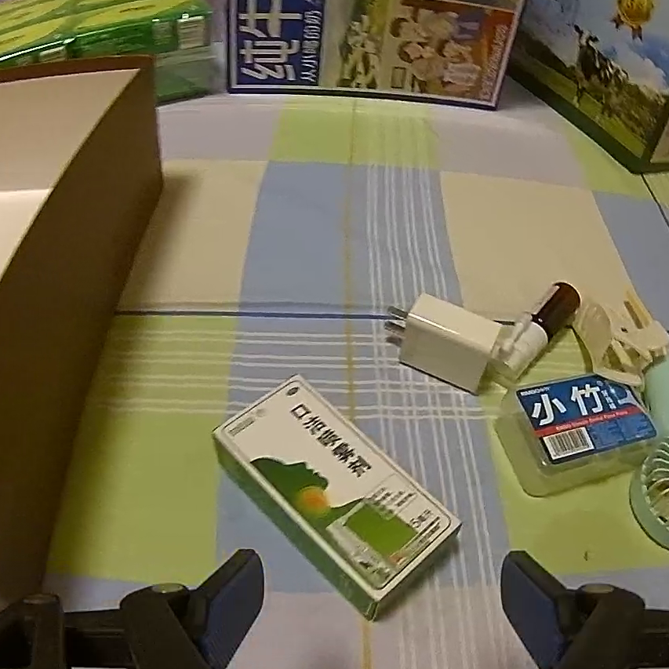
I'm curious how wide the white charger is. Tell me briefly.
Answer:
The breadth of the white charger is about 4.3 centimeters.
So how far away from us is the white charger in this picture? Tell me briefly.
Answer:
From the viewpoint of this photo, the white charger is 31.9 centimeters away.
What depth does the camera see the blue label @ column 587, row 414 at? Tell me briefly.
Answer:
The blue label @ column 587, row 414 has a depth from the camera of 30.5 centimeters.
